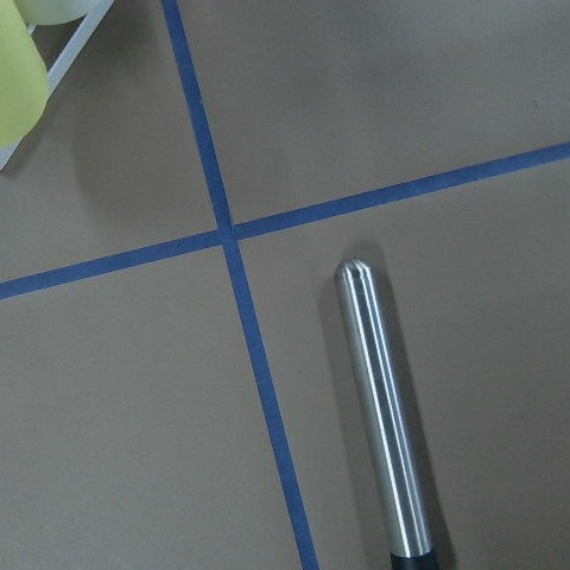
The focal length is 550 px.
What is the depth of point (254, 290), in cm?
34.1
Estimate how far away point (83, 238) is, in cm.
34.1
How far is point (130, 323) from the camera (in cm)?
34.0
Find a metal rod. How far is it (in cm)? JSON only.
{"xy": [393, 463], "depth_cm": 32.3}
